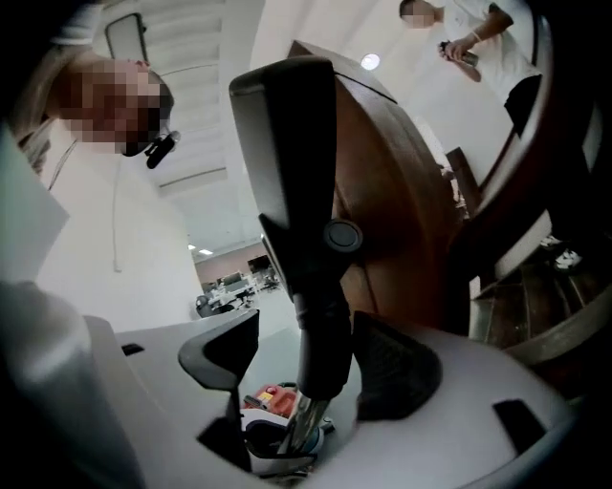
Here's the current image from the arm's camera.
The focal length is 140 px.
the spot at pixel 174,271 distance to camera ... 5.4 feet.
the spot at pixel 205,220 depth from viewpoint ... 10.8 feet.
d(the spot at pixel 203,179, the spot at pixel 214,300) ... 11.9 feet.
estimated depth of the spot at pixel 232,157 ... 5.4 feet.
depth at the spot at pixel 214,300 ... 12.6 feet.
distance between the spot at pixel 174,271 and the spot at pixel 238,180 ... 5.7 feet.
the spot at pixel 238,180 distance from lens ... 7.2 feet.
